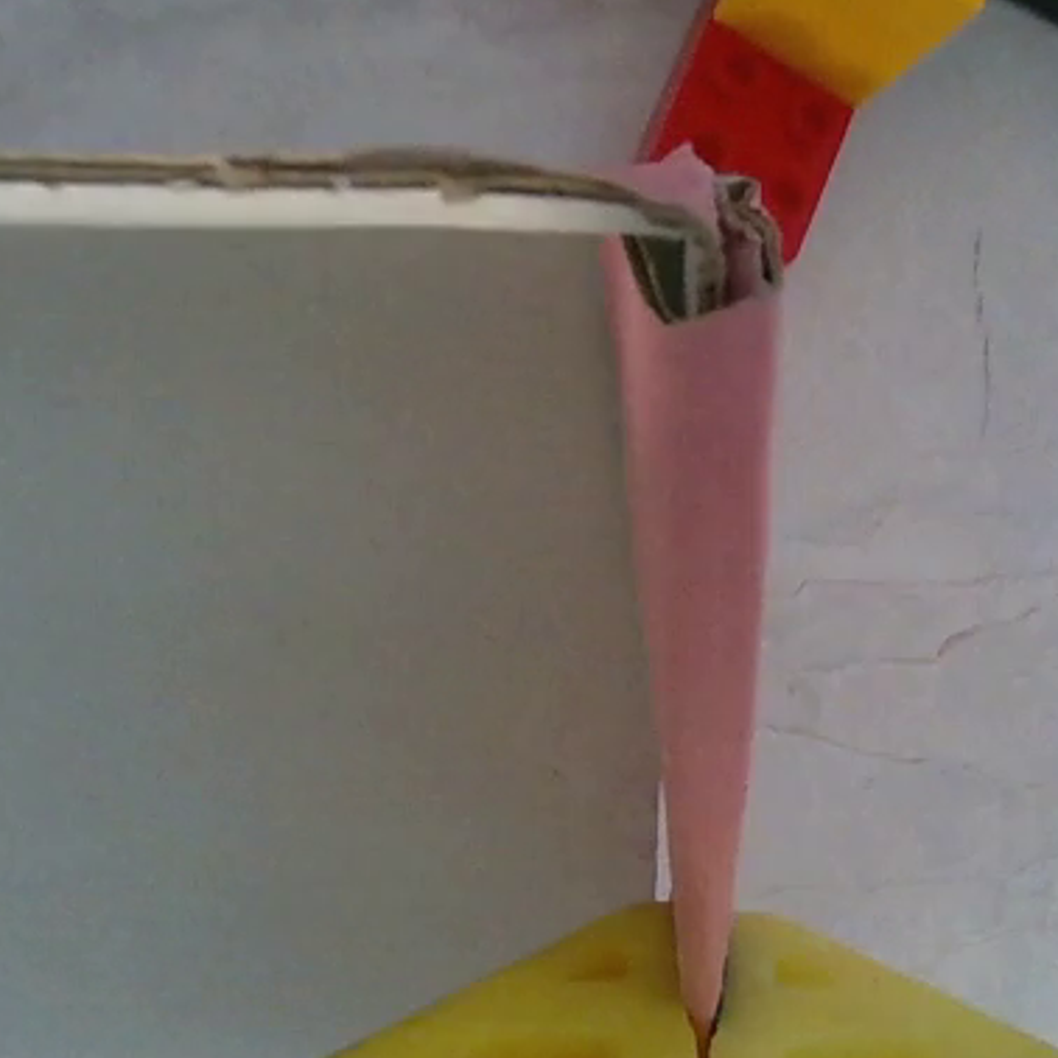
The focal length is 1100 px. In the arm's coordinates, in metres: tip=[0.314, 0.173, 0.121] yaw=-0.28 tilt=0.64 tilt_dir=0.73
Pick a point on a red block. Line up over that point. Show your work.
Red block: at (754, 116)
Going straight down, the gripper lands at: (510, 837)
Offset right in the image ≈ 0.045 m
Offset up in the image ≈ 0.121 m
Image right, in the arm's axes = (cos(yaw), sin(yaw)) = (cos(-0.28), sin(-0.28)) = (0.961, -0.276)
Image up, in the arm's axes = (-sin(yaw), cos(yaw)) = (0.276, 0.961)
Move = offset right × image right + offset up × image up = 0.045 × (0.961, -0.276) + 0.121 × (0.276, 0.961) = (0.077, 0.104) m
Goal = tip + move = (0.314, 0.173) + (0.077, 0.104) = (0.391, 0.277) m
Distance to move = √(0.077² + 0.104²) = 0.129 m
Lined up before the move (within 0.02 m)? 0.129 ≥ 0.02, so no
